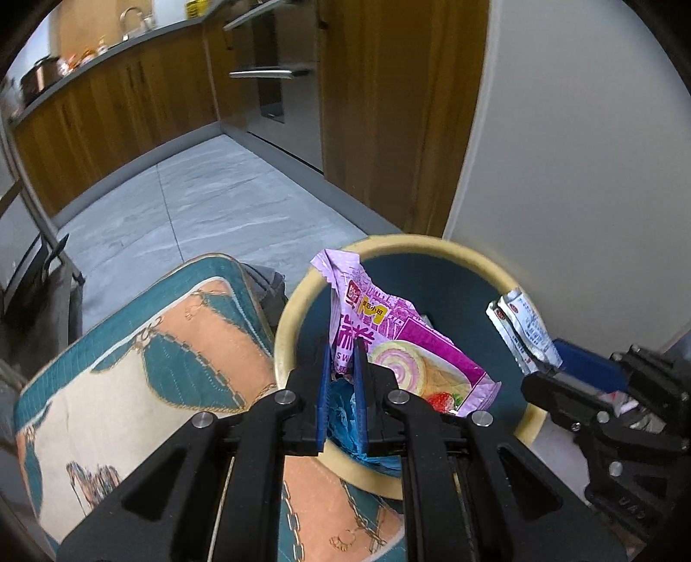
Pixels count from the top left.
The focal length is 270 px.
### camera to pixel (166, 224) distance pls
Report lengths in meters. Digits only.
0.751

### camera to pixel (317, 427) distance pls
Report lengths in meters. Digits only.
0.070

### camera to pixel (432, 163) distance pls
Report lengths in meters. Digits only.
0.388

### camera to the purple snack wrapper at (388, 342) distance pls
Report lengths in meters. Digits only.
0.121

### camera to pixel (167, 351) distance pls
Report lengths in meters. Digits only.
0.231

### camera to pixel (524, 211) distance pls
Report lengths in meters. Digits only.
0.208

